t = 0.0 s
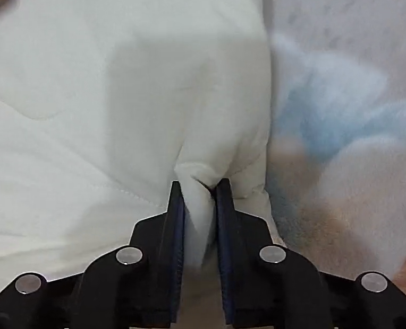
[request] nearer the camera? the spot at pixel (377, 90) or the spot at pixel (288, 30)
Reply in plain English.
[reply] The spot at pixel (377, 90), by the look of it.
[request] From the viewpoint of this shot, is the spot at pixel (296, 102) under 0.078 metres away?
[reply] no
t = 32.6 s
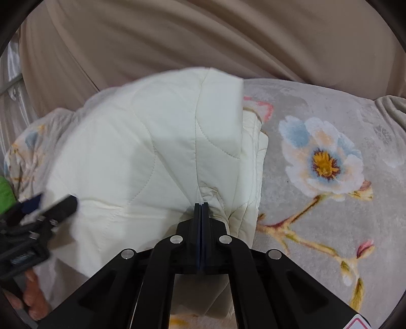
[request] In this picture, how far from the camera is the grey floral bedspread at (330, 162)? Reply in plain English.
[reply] Roughly 0.186 metres.
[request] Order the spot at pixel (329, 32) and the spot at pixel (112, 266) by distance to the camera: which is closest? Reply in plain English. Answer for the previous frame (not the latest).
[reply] It looks like the spot at pixel (112, 266) is nearer.
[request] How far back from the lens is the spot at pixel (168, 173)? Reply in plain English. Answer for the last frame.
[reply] 0.128 metres, roughly.
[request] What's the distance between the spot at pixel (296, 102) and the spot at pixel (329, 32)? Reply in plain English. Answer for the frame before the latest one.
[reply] Around 0.044 metres, point to point.
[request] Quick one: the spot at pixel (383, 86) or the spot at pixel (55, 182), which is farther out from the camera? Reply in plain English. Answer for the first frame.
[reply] The farther one is the spot at pixel (55, 182).
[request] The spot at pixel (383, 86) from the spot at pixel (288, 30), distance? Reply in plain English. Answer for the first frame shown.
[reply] Around 0.062 metres, point to point.
